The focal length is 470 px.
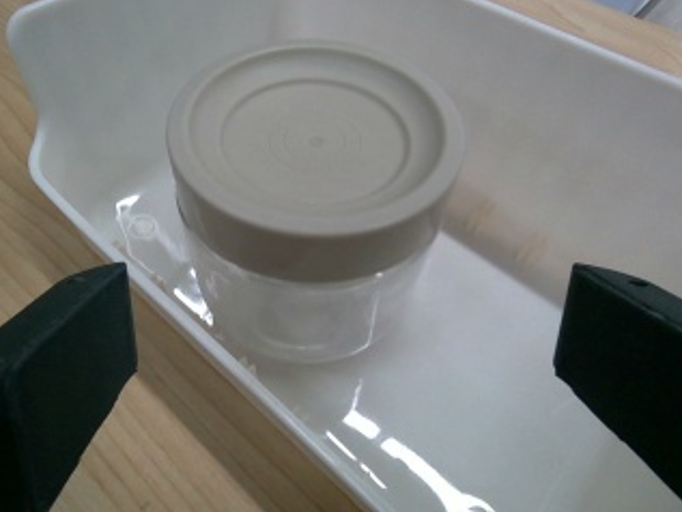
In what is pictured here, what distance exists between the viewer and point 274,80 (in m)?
0.14

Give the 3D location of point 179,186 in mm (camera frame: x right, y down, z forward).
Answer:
(-42, -18, 118)

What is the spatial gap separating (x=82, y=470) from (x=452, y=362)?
13.9 cm

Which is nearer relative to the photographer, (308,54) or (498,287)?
(308,54)

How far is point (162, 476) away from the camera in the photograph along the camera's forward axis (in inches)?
6.03

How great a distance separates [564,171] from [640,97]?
0.03 m

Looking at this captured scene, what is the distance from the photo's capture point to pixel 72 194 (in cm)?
18.4

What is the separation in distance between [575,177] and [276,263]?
0.13 metres

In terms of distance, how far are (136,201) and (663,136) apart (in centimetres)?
20.8

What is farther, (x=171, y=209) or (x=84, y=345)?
(x=171, y=209)

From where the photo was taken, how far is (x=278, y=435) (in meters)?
0.17

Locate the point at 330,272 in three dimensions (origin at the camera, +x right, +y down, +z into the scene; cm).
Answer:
(-0.3, 0.4, 11.4)

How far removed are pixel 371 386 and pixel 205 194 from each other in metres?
0.10

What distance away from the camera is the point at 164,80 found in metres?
0.20

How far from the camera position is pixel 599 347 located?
87 mm

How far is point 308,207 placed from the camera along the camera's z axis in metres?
0.11

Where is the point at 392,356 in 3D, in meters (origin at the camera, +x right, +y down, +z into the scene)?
(0.020, 0.039, 0.185)

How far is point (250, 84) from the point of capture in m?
0.14

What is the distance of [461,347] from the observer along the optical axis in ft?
0.62

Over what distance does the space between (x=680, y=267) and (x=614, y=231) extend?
24 millimetres

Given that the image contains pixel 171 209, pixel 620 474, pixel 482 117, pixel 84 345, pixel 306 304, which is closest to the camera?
pixel 84 345

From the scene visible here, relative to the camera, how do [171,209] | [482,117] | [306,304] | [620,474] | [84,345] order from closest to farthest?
[84,345], [306,304], [620,474], [482,117], [171,209]
